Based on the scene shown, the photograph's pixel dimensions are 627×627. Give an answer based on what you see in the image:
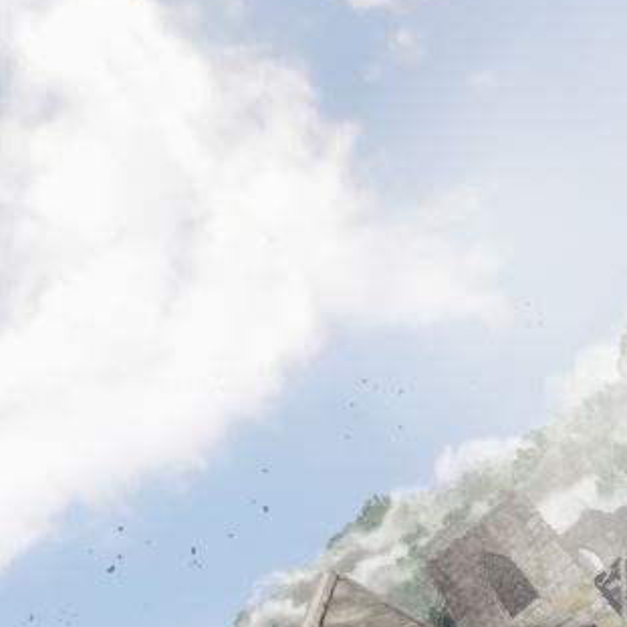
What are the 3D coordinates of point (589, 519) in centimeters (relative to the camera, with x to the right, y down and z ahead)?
(2234, 1617, 5049)

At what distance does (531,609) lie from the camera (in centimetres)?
2894

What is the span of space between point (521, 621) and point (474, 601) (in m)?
2.24

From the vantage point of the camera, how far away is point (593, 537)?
164 ft

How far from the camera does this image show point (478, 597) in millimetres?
30311

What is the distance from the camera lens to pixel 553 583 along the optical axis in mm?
28897

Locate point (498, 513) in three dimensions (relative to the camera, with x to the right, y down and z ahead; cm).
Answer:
(923, 952, 3121)

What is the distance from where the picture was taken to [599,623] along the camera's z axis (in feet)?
89.7

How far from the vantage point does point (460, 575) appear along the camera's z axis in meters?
31.1

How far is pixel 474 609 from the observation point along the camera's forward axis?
30.2m

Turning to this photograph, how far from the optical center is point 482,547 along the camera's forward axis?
1222 inches

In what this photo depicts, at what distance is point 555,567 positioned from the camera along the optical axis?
29077 millimetres

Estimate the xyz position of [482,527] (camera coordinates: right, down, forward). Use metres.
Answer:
(8.46, 10.21, 31.38)
